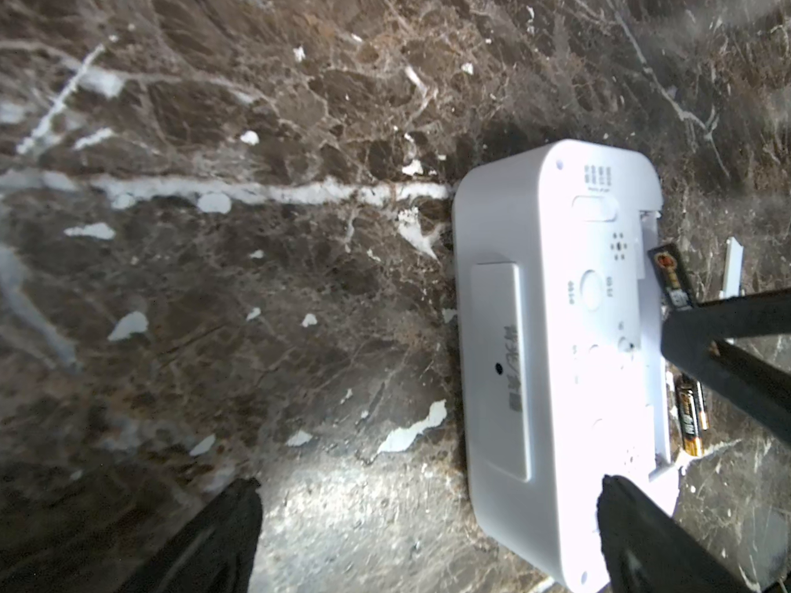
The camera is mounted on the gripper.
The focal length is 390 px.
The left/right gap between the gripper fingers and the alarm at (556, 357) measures 4.0 centimeters right.
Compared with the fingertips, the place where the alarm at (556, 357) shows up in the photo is higher.
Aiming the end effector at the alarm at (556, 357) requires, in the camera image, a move up.
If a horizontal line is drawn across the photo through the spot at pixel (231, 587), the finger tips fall above it.
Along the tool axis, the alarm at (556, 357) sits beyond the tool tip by 3.1 centimeters.
